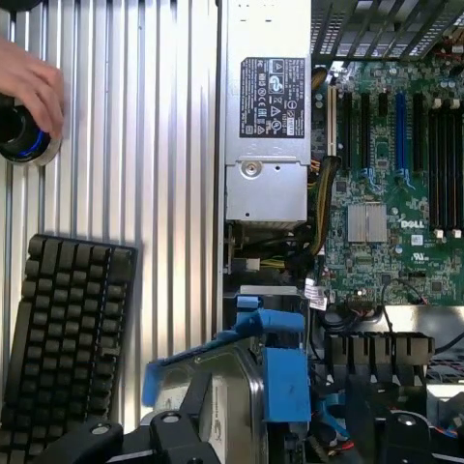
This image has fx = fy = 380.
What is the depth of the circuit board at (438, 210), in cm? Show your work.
Real size ≈ 28.2 cm
Opposite edges: (438, 303), (440, 59)
Apparent size = √((440 − 438)² + (303 − 59)²) = 244 px
Distance = focal length × real size ÷ apparent size = 380 × 28.2 ÷ 244 = 43.9 cm
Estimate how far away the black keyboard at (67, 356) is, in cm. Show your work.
Real size ≈ 12.0 cm
Opposite edges: (11, 347), (118, 365)
Apparent size = √((118 − 11)² + (365 − 347)²) = 109 px
Distance = focal length × real size ÷ apparent size = 380 × 12.0 ÷ 109 = 41.8 cm
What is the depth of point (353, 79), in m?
0.438
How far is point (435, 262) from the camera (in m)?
0.430
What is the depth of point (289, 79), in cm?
29.3
